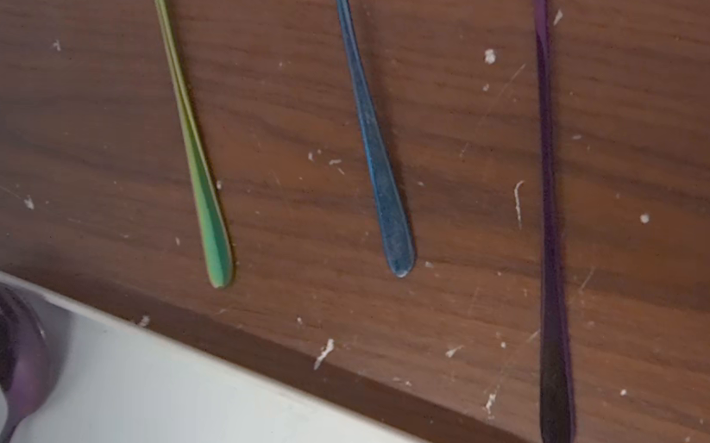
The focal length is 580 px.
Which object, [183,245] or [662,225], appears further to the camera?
[183,245]

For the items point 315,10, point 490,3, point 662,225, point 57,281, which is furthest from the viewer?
point 57,281

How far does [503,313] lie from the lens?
0.198 meters

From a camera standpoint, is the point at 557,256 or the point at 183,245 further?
the point at 183,245

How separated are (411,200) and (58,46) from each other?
190mm

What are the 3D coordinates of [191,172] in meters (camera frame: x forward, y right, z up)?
(0.257, -0.064, 0.018)

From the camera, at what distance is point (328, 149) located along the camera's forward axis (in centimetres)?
23.5

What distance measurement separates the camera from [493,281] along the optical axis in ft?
0.659

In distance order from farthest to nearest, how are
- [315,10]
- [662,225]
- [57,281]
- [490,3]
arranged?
1. [57,281]
2. [315,10]
3. [490,3]
4. [662,225]

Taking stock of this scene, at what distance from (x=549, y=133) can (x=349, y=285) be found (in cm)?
9.2

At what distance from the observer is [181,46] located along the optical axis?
0.272m

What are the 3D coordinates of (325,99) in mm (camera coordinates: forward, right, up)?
(238, -9, 45)

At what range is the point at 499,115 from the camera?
20.6 centimetres

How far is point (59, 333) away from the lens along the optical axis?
27.9cm

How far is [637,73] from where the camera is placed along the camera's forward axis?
0.185 meters

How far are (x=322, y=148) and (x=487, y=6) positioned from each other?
81 mm

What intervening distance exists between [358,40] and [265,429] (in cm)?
14.6

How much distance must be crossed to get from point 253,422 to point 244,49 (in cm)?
14.2

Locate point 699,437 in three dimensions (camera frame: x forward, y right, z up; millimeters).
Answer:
(166, 110, -64)

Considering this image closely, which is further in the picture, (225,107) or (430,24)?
(225,107)

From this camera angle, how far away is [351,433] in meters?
0.214

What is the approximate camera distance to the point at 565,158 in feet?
0.635

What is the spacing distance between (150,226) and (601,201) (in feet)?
0.617
